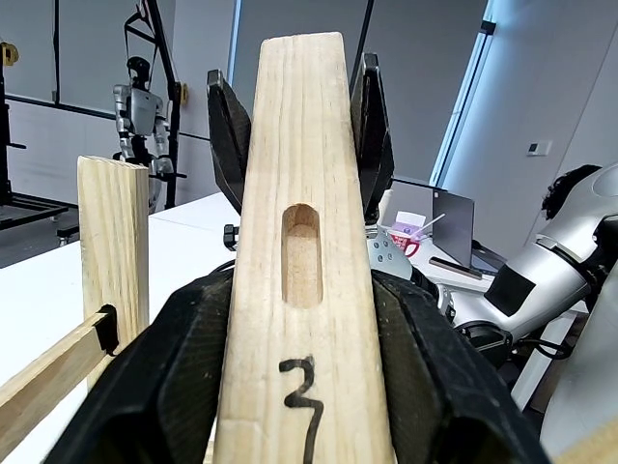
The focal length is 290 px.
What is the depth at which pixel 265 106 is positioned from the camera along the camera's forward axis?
12.0cm

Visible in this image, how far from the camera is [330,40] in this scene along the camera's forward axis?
0.142 metres

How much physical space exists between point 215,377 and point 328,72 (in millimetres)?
130

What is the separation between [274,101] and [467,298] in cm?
29.7

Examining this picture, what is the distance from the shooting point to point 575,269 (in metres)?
0.276

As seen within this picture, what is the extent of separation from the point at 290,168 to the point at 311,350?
0.061m

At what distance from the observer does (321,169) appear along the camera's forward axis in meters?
0.101

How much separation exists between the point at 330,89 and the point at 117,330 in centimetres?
17.7

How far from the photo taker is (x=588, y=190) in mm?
285

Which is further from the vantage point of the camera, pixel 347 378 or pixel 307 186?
pixel 307 186

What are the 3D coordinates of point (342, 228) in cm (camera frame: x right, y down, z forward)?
(1.0, -0.7, 8.8)

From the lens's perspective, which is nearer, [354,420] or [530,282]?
[354,420]

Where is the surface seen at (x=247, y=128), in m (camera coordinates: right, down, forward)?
(-0.024, -0.050, 0.116)

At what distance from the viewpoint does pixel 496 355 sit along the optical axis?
280 mm

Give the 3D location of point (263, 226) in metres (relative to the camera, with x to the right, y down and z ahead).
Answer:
(-0.014, -0.008, 0.088)

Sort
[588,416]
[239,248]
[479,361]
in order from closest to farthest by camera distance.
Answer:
1. [479,361]
2. [239,248]
3. [588,416]

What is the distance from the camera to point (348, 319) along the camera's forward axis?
75 mm

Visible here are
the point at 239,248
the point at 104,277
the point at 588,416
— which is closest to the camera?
the point at 239,248

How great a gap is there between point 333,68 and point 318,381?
5.16 inches

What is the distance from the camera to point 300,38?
144mm

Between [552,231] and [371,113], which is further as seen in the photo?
[552,231]

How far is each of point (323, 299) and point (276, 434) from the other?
1.26 inches

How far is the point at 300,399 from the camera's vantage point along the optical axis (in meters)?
0.066
